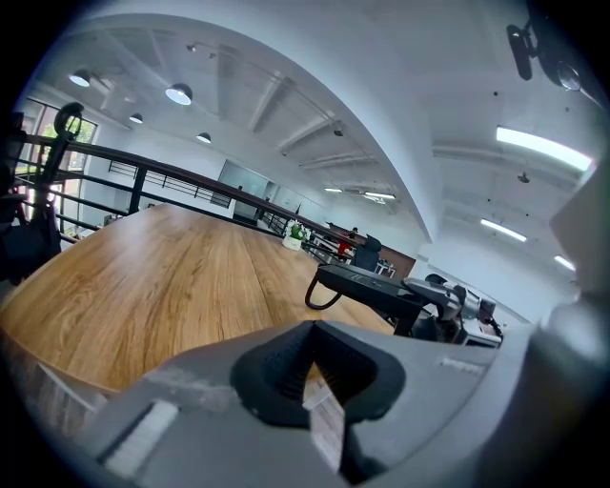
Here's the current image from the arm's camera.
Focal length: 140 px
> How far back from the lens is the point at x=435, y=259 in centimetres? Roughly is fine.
360 centimeters.
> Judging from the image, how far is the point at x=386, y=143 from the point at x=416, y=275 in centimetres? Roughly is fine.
417 centimeters.
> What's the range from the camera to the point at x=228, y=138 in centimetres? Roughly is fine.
428 centimeters.
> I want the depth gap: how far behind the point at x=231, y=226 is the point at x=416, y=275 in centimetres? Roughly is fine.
307 centimeters.
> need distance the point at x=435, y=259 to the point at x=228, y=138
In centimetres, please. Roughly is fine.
828 centimeters.
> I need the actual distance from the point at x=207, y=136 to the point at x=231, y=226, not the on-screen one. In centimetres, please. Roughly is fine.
523 centimeters.
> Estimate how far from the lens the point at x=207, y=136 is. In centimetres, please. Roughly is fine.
351 centimeters.
